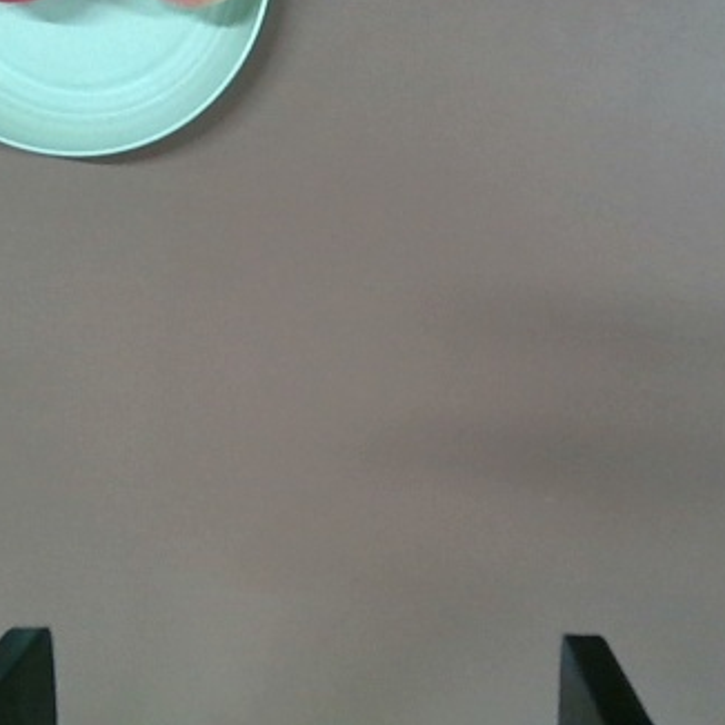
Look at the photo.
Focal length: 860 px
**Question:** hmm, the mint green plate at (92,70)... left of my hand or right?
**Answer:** left

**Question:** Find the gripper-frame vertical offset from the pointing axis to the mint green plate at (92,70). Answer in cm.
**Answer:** up by 17.4

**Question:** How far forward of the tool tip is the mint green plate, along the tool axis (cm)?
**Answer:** 34.9

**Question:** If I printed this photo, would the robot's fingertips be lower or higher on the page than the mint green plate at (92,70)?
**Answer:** lower

